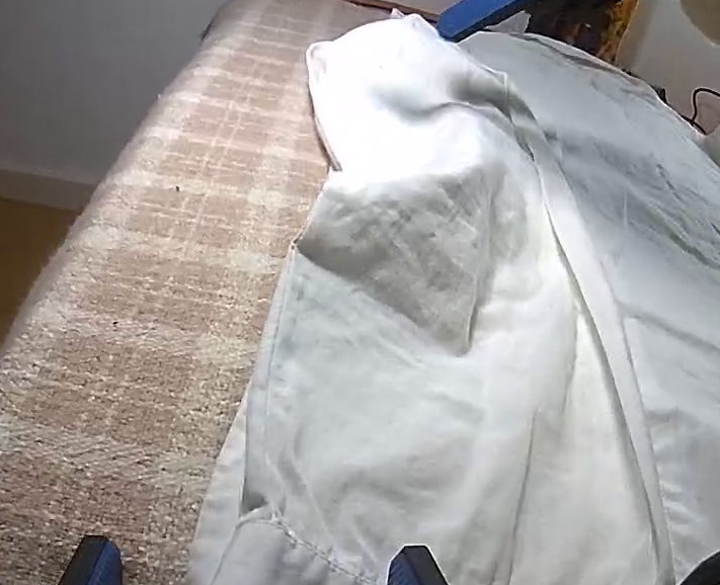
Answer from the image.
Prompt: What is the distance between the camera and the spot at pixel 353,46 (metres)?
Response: 0.316 metres

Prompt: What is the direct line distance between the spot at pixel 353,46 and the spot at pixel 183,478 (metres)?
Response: 0.257 metres

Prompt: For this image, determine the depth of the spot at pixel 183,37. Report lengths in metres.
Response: 0.638 metres

